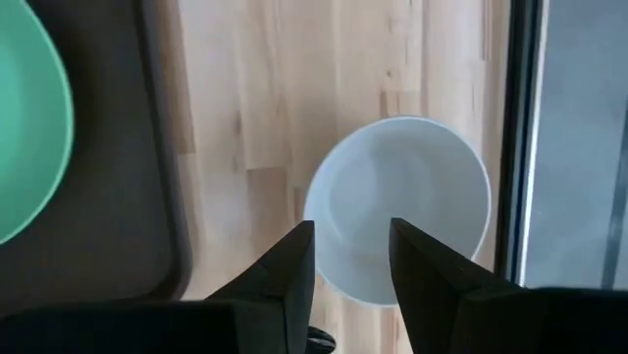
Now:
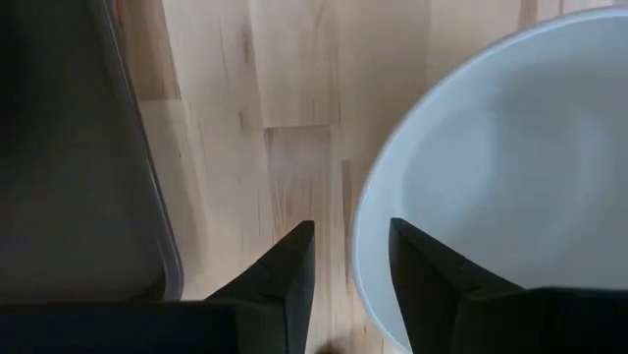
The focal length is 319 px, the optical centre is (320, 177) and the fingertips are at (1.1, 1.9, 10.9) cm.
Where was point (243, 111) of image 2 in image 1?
[235, 157]
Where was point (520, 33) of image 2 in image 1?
[382, 119]
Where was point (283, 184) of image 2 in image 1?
[257, 204]
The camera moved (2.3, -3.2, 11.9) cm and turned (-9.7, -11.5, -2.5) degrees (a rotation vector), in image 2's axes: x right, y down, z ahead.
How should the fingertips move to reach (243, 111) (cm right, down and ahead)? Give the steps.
Match in image 1: (235, 157)
Lens distortion: small
Without the rotation = (235, 157) rotated by (9.7, 11.5, 2.5) degrees = (302, 101)
Shift in x = 302 − 243 = 59 px
Pixels from centre = 302 − 320 = -18 px
Depth = (focal length × move right − pixels from centre × move ahead) ÷ shift = (319 × 2.3 − (-18) × 11.9) ÷ 59 = (733.7 − (-214.2)) ÷ 59 = 947.9 ÷ 59 = 16.1 cm
Right of the camera = (x − centre x) × depth ÷ focal length = (243 − 320) × 16.1 ÷ 319 = -3.9 cm
Down from the camera = (y − centre y) × depth ÷ focal length = (111 − 177) × 16.1 ÷ 319 = -3.3 cm
From the fingertips = (right, down, depth) − fingertips = (-3.9, -3.3, 16.1) − (1.1, 1.9, 10.9) = (-5.0, -5.2, 5.2) cm
Would the fingertips close on that exact spot? no
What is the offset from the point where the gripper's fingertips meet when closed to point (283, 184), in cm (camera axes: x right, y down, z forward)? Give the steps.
Match in image 1: (257, 204)
Lens distortion: small
Without the rotation = (257, 204) rotated by (9.7, 11.5, 2.5) degrees = (322, 148)
Shift in x = 322 − 283 = 39 px
Pixels from centre = 322 − 320 = 2 px
Depth = (focal length × move right − pixels from centre × move ahead) ÷ shift = (319 × 2.3 − 2 × 11.9) ÷ 39 = (733.7 − 23.8) ÷ 39 = 709.9 ÷ 39 = 18.2 cm
Right of the camera = (x − centre x) × depth ÷ focal length = (283 − 320) × 18.2 ÷ 319 = -2.1 cm
Down from the camera = (y − centre y) × depth ÷ focal length = (184 − 177) × 18.2 ÷ 319 = 0.4 cm
From the fingertips = (right, down, depth) − fingertips = (-2.1, 0.4, 18.2) − (1.1, 1.9, 10.9) = (-3.2, -1.5, 7.3) cm
Would the fingertips close on that exact spot? no
